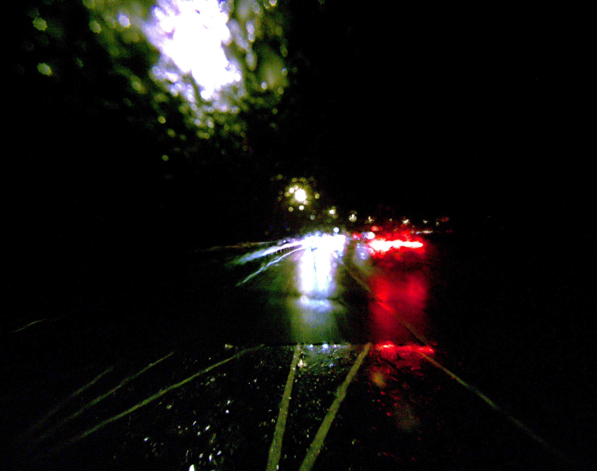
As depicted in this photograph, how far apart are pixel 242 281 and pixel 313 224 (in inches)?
644

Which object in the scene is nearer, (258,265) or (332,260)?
(258,265)

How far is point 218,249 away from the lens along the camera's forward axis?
13047 mm

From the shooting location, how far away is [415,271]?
22.2 ft

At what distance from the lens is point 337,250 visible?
20.5 meters

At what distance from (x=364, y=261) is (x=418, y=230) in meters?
3.53

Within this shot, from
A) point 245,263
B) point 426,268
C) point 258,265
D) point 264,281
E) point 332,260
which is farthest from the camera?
point 332,260

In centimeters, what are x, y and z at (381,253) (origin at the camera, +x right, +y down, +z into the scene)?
(283, 52, 725)

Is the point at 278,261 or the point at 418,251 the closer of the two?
the point at 418,251

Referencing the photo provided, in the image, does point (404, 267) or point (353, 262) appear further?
point (353, 262)

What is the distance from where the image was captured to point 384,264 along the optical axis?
281 inches

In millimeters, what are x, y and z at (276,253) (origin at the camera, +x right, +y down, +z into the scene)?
(-1882, 1311, 17346)

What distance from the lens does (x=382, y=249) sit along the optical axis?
713 cm

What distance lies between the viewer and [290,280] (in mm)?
7834

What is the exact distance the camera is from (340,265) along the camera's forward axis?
10.8m

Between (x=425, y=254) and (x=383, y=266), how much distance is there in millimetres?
1331

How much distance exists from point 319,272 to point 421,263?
13.0 feet

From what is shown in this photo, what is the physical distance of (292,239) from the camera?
36355mm

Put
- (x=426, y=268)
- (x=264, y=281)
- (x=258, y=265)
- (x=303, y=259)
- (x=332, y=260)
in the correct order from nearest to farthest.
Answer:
(x=426, y=268)
(x=264, y=281)
(x=258, y=265)
(x=332, y=260)
(x=303, y=259)

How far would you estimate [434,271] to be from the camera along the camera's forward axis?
22.4ft

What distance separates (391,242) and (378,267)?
105 centimetres

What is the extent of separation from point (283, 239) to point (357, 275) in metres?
21.2

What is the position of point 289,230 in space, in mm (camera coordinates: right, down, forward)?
(-1738, -1304, 36096)
